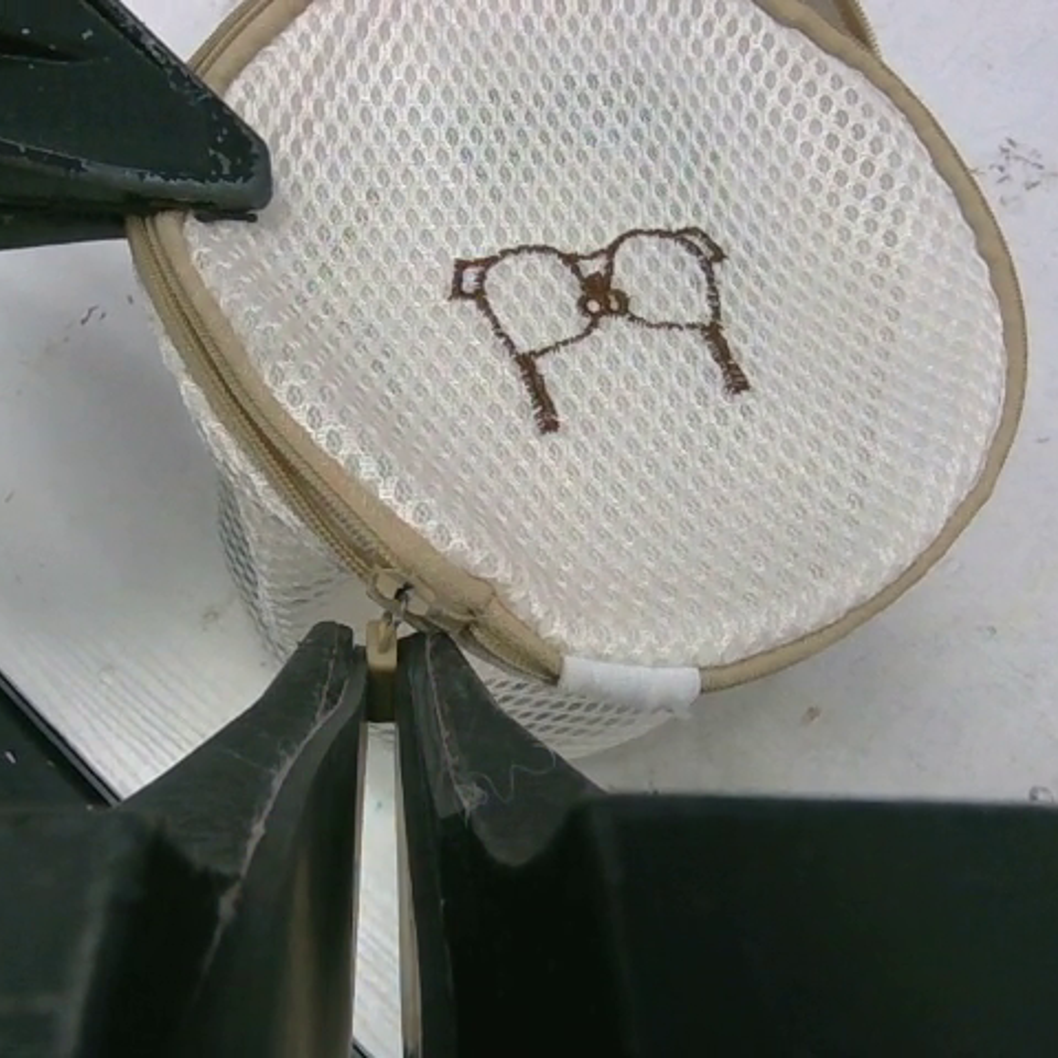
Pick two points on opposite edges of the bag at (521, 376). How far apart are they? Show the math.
Actual size ≈ 15.2 cm
Edges: (179, 376), (1023, 376)
Size in pixels = 1023 − 179 = 844 px
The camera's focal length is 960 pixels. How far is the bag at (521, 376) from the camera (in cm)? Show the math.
Distance from the camera = focal length × actual size / size in pixels = 960 × 15.2 / 844 = 17.3 cm
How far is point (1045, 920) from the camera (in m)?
0.03
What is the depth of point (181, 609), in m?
0.31
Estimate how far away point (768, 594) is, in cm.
15.9
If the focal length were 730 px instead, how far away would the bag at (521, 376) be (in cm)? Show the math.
Distance from the camera = focal length × actual size / size in pixels = 730 × 15.2 / 844 = 13.1 cm
